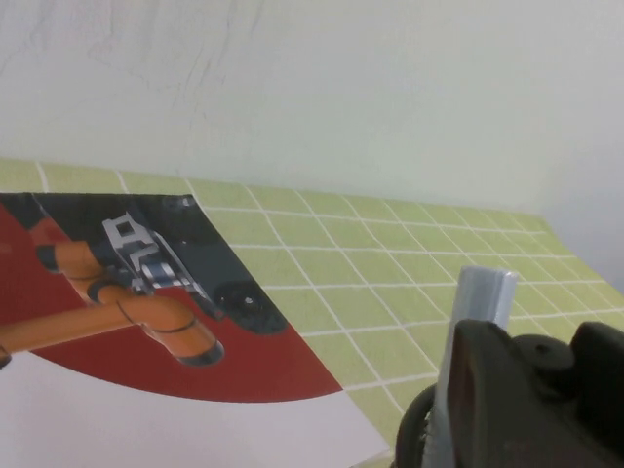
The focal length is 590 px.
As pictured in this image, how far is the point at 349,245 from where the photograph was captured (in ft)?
1.44

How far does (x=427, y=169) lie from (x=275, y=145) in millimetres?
170

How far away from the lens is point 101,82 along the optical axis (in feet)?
1.18

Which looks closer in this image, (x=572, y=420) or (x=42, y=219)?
(x=572, y=420)

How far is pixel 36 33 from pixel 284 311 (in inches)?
8.04

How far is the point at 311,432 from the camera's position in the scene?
0.27 metres

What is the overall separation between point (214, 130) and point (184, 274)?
130 mm

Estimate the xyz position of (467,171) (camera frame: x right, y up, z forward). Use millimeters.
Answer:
(158, 70, 580)

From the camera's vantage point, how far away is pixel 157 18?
34.9cm

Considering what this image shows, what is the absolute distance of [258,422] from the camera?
263 mm

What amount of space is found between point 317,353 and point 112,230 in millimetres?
135

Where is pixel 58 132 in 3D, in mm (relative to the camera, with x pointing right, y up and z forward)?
(-151, 67, 364)

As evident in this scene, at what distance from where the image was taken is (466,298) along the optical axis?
154mm

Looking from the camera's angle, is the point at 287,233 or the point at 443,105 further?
the point at 443,105

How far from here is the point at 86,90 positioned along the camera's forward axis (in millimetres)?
357

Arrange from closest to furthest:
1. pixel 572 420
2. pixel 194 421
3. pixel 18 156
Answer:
pixel 572 420, pixel 194 421, pixel 18 156

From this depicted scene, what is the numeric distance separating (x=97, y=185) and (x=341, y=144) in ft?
0.66

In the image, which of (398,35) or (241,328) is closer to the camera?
(241,328)

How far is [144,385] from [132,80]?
0.20 meters

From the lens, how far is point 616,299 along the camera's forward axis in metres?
0.57

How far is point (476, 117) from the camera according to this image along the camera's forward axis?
536 mm

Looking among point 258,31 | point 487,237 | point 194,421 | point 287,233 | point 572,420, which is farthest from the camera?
point 487,237

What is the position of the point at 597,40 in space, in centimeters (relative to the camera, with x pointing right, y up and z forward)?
(26.3, 18.3, 53.8)
